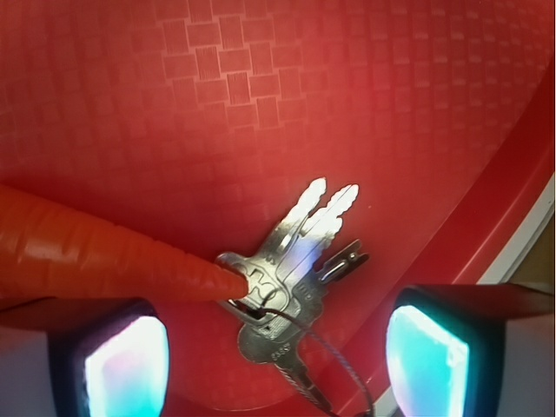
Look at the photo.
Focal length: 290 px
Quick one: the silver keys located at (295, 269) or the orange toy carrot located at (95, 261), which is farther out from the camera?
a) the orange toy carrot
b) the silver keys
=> b) the silver keys
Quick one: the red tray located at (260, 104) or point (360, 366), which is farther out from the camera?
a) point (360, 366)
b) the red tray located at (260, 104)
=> a) point (360, 366)
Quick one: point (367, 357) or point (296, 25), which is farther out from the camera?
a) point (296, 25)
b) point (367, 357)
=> b) point (367, 357)
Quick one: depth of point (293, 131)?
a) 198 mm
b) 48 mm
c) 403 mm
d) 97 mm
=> d) 97 mm
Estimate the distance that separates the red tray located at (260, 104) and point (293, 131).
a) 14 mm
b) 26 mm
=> a) 14 mm
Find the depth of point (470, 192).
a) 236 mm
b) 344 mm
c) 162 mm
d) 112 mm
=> d) 112 mm
